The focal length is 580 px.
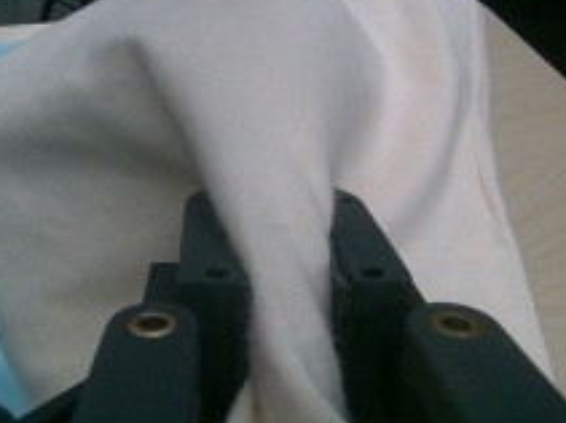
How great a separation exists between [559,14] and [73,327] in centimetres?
142.7

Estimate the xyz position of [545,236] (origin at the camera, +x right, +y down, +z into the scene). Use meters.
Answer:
(0.196, 0.019, 0.466)

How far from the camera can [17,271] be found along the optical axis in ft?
0.44

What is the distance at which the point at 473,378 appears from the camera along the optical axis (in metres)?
0.07

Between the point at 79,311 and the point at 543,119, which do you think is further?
the point at 543,119

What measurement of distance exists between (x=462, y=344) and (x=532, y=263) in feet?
1.32

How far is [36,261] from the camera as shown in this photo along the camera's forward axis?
0.433 feet

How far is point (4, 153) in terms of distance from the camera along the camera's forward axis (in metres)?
0.14

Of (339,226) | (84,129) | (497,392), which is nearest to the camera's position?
(497,392)

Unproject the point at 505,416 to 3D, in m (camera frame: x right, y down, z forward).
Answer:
(0.021, 0.020, 0.060)

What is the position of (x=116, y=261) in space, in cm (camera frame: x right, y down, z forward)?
(-3.7, 1.1, 12.5)

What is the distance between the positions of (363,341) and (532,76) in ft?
1.98

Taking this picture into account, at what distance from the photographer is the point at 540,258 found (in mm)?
449

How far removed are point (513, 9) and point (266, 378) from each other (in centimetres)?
151.5

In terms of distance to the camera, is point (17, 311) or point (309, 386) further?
point (17, 311)

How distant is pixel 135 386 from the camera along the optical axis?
0.06 metres

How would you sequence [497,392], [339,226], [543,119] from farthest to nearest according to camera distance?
[543,119] → [339,226] → [497,392]

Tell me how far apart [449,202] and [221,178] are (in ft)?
0.30

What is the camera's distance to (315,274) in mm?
88

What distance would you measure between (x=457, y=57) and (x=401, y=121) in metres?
0.03

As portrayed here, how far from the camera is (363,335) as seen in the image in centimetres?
8.1

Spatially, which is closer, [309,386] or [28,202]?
[309,386]

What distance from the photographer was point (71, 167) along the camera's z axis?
0.13 meters
